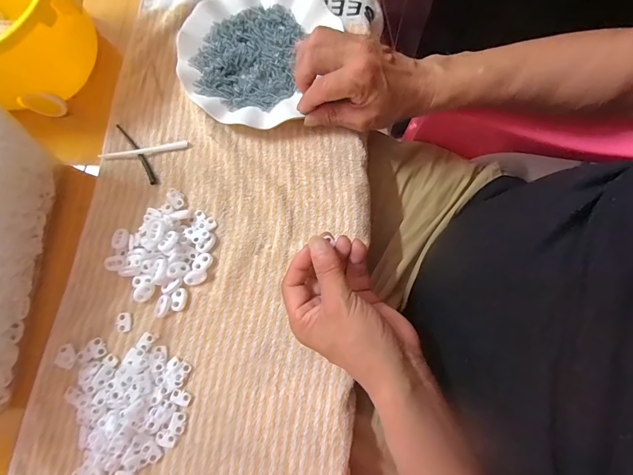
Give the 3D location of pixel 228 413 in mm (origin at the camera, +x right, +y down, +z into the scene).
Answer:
(-80, 161, 320)

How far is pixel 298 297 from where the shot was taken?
0.986 ft

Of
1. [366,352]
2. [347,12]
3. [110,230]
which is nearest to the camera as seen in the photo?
[366,352]

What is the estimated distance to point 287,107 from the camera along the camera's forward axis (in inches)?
14.71

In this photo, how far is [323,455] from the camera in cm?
31.1

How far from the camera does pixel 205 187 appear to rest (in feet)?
1.22

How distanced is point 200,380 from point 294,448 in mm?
105

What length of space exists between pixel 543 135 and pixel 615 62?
91 millimetres

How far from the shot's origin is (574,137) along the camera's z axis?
38.9 cm

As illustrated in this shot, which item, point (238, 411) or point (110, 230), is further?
point (110, 230)

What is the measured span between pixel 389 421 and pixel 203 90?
36.6cm

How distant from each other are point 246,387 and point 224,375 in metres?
0.02

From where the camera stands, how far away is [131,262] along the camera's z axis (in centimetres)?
34.3

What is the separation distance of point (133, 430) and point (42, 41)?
1.201ft

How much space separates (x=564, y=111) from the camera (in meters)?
0.36

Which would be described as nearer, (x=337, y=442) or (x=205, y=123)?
(x=337, y=442)

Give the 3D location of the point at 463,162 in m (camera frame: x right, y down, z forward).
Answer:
(0.177, -0.089, 0.419)

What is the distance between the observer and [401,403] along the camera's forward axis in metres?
0.25

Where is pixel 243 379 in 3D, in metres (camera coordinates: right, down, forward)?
(-0.068, 0.133, 0.326)

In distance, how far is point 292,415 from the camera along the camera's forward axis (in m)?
0.32

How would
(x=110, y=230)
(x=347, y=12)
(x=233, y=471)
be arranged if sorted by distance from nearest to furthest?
(x=233, y=471) < (x=110, y=230) < (x=347, y=12)

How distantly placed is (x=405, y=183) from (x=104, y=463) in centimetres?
41.3

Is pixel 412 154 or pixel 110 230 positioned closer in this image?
pixel 110 230
